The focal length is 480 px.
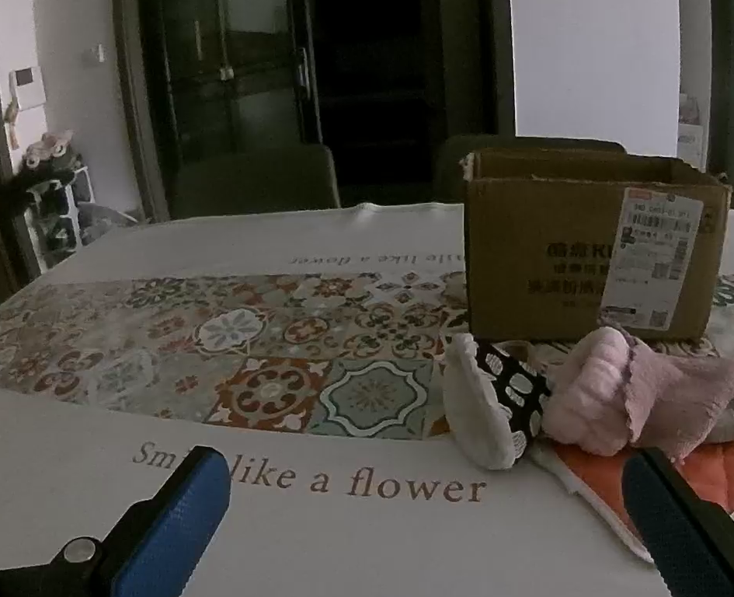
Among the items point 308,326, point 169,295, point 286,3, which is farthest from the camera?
point 286,3

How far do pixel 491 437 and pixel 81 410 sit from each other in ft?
1.28

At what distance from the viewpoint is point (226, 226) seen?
2.923 ft

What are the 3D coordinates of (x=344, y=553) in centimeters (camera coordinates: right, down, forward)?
(-1.7, 15.0, 25.4)

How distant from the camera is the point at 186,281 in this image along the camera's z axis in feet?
2.19

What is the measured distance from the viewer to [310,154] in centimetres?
93.2

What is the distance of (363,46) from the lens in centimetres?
161.4

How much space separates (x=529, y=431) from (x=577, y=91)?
1.48 m

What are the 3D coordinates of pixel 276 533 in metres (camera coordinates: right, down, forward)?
(-0.061, 0.147, 0.273)

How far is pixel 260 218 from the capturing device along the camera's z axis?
903mm

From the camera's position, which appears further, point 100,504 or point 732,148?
point 732,148

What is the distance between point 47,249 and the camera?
6.360ft

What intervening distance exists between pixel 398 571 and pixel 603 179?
17.18 inches

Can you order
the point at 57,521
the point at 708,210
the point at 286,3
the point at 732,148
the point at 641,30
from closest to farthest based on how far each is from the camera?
1. the point at 57,521
2. the point at 708,210
3. the point at 641,30
4. the point at 286,3
5. the point at 732,148

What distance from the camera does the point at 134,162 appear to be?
1.88 meters

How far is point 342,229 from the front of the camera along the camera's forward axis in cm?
78.1

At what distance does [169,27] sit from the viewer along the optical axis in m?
1.69

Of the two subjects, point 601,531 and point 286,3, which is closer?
point 601,531

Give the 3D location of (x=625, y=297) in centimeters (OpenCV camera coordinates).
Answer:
(22.5, -0.2, 37.5)

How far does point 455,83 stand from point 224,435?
5.298 ft

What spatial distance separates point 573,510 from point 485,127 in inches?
64.23

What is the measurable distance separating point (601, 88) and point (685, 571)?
1670mm

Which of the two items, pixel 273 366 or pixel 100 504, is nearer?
pixel 100 504
